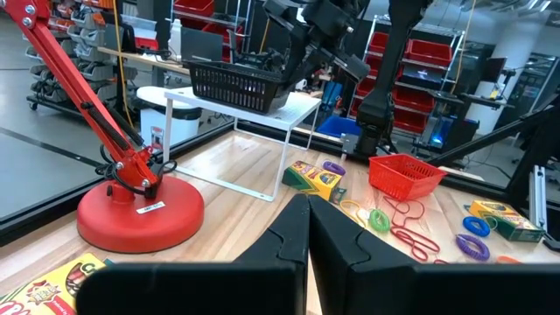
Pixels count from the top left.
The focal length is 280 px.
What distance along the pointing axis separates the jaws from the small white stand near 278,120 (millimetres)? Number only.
322
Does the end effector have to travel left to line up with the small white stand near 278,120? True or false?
True
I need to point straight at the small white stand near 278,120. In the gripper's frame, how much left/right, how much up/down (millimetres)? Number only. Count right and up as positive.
[-17, -33]
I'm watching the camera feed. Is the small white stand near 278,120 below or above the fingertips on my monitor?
Above
